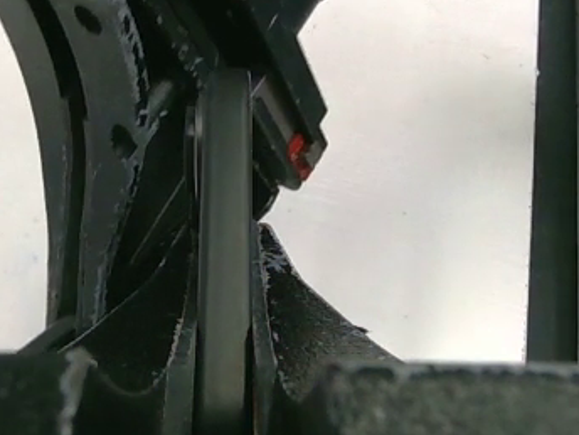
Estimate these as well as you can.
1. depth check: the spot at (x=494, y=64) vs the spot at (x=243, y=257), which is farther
spot at (x=494, y=64)
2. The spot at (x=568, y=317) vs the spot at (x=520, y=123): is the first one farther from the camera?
no
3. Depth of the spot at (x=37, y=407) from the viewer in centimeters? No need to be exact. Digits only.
3
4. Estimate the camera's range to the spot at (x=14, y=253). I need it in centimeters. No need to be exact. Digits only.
40
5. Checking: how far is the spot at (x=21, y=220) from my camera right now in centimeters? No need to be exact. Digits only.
41
